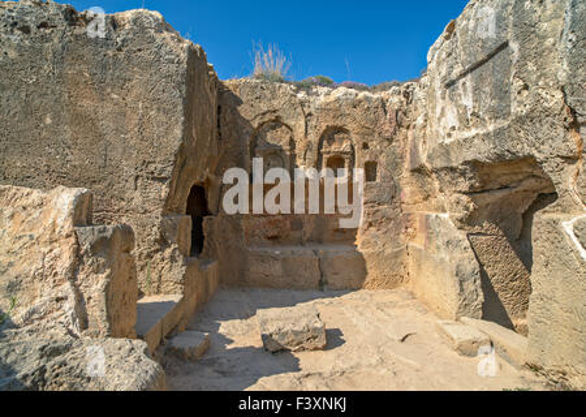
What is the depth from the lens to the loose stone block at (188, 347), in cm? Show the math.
Edge pixels: (165, 345), (210, 345)
True size across the line of sight ≈ 37.0 cm
Apparent size = 210 - 165 = 45 px
Focal length ≈ 370 px
Distance from the camera = focal length * true size / apparent size = 370 * 37.0 / 45 = 304.2 cm
